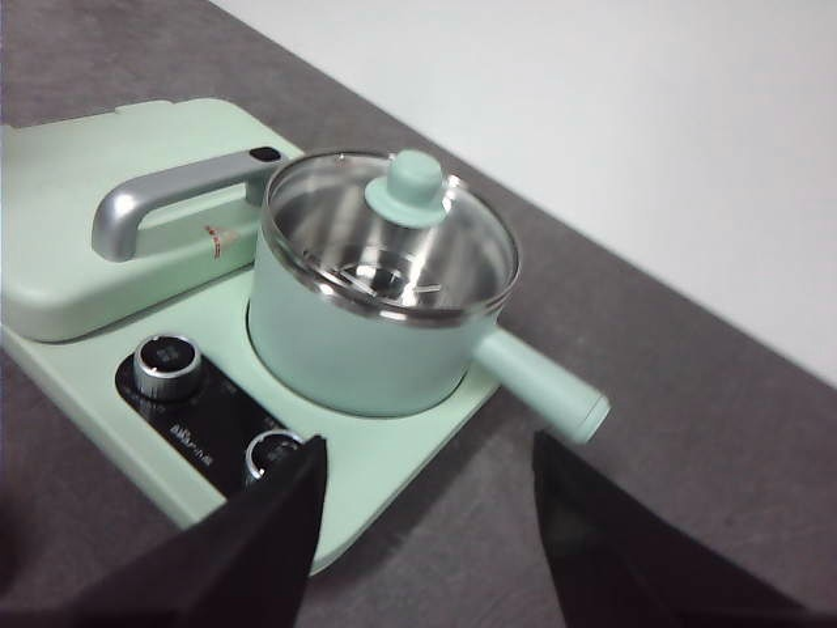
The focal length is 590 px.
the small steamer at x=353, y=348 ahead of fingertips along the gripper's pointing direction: 0.184 metres
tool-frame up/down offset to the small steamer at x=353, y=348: Down 0.061 metres
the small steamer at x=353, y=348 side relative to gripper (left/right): Left
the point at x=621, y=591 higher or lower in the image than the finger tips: Lower
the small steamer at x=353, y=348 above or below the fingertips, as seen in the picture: Above
